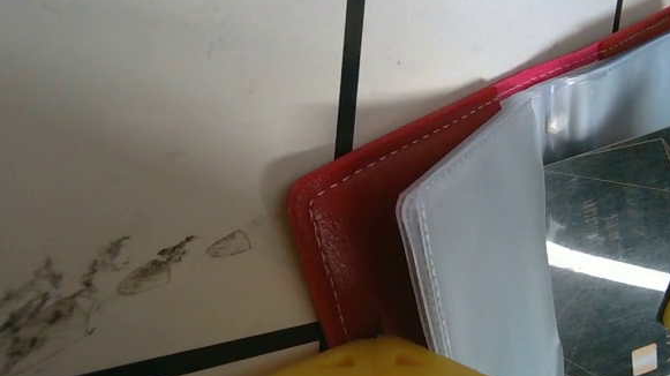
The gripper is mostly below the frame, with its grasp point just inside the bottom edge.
sideways move needed to align with the dark teal credit card at (629, 258)? Reply in plain English.
Answer: Best guess: 72 millimeters to the right.
Could you tell me the side and height adjustment to line the gripper up with the card holder at (346, 219)? Reply in plain English.
Answer: That's 5 millimeters to the left and 30 millimeters up.
Would moving the gripper 60 millimeters in its pointing direction leave it still before the dark teal credit card at (629, 258)?
Answer: nope
